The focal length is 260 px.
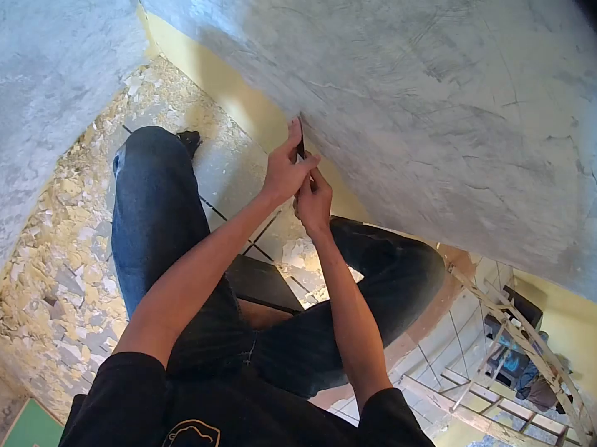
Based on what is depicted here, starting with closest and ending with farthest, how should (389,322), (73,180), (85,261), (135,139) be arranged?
(135,139), (389,322), (73,180), (85,261)

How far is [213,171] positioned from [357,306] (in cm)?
62.0

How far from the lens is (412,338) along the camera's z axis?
3.879 feet

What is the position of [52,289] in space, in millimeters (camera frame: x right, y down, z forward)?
(-958, 258, 639)

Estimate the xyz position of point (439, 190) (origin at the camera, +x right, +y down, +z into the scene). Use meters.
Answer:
(0.184, -0.044, 0.295)

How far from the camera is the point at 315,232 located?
431mm

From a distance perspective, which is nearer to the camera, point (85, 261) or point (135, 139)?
point (135, 139)

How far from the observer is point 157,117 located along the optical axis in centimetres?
70.9

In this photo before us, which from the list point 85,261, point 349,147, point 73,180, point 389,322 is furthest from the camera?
point 85,261

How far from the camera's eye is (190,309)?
298 mm

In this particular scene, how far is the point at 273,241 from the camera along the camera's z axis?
0.90 meters

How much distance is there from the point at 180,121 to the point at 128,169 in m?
0.58

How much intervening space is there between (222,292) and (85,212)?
66.6 cm

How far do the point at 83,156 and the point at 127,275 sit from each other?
2.132ft

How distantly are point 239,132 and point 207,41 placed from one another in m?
0.42

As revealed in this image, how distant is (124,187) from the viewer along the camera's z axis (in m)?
0.26

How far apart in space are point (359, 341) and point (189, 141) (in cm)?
74.6

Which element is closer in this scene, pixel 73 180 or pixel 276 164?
pixel 276 164

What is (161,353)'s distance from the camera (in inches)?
9.25

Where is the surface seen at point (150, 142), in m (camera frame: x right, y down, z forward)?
(-0.176, -0.102, 0.264)

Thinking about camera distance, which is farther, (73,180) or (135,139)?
(73,180)

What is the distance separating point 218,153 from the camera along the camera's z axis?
0.79m

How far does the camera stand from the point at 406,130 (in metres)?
0.27
